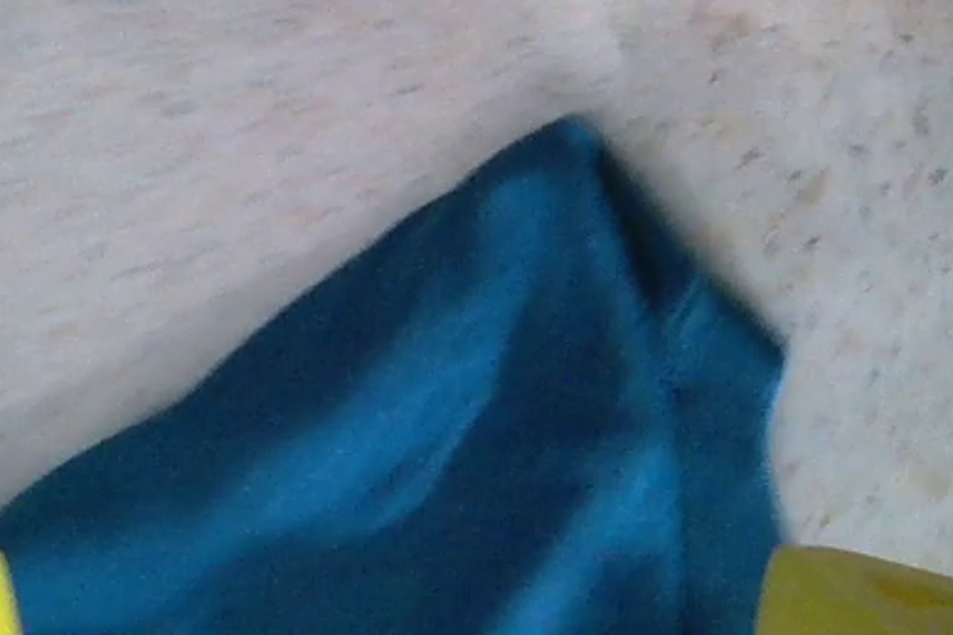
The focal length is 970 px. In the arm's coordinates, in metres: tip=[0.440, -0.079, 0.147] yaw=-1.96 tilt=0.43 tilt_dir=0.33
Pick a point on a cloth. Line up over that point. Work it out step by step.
Cloth: at (429, 562)
Going straight down, the gripper lands at: (545, 318)
Error right in the picture ≈ -0.027 m
Error up in the picture ≈ -0.063 m
Picture right, in the arm's axes = (cos(yaw), sin(yaw)) = (cos(-1.96), sin(-1.96)) = (-0.379, -0.925)
Picture up, in the arm's axes = (-sin(yaw), cos(yaw)) = (0.925, -0.379)
Move = error right · picture right + error up · picture up = -0.027 · (-0.379, -0.925) + (-0.063) · (0.925, -0.379) = (-0.048, 0.049) m
New position = tip + move = (0.440, -0.079) + (-0.048, 0.049) = (0.392, -0.030) m
Length of the move = √((-0.048)² + 0.049²) = 0.069 m
Lined up before moving (within 0.02 m)? 0.069 ≥ 0.02, so no
